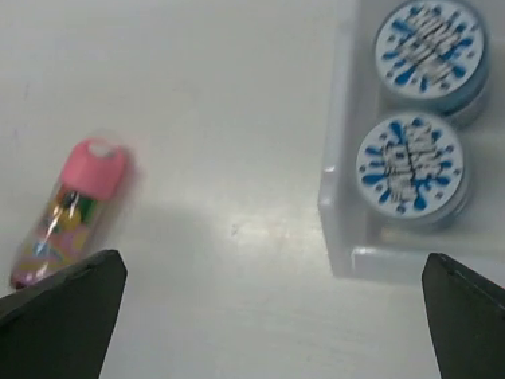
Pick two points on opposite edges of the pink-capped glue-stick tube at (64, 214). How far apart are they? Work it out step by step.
Real span ≈ 4.2 cm
Opposite edges: (46, 205), (94, 231)
Apparent span = √((94 - 46)² + (231 - 205)²) = 55 px
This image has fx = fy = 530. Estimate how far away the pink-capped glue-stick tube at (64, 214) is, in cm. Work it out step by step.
Depth = focal length · real span / apparent span = 530 · 4.2 / 55 = 40.5 cm
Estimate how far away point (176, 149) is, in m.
0.42
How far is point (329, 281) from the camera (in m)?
0.36
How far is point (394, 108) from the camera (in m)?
0.30
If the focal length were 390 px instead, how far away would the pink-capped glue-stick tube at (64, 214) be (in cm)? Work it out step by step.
Depth = focal length · real span / apparent span = 390 · 4.2 / 55 = 29.8 cm
